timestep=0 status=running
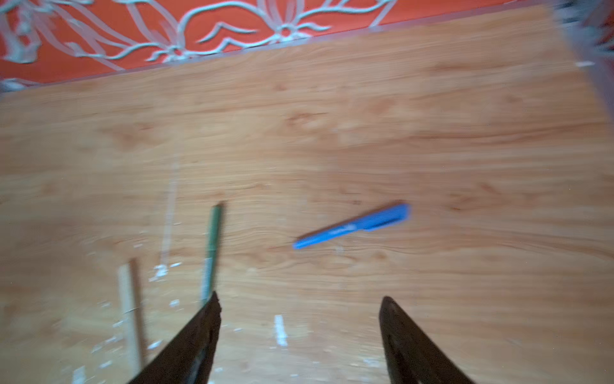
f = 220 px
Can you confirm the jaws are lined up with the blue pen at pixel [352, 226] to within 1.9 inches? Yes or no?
no
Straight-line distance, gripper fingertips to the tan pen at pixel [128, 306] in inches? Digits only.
11.8
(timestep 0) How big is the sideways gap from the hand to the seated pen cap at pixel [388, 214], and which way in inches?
right by 4.1
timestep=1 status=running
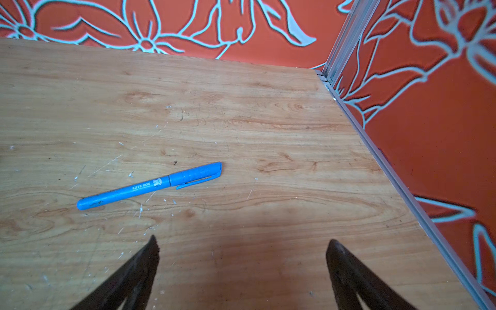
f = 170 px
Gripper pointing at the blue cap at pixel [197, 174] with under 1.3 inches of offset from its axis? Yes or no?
no
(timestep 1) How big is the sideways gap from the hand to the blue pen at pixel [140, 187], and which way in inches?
left by 4.0
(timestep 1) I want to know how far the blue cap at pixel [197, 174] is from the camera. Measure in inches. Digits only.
7.6
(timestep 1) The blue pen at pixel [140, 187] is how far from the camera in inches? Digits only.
6.9
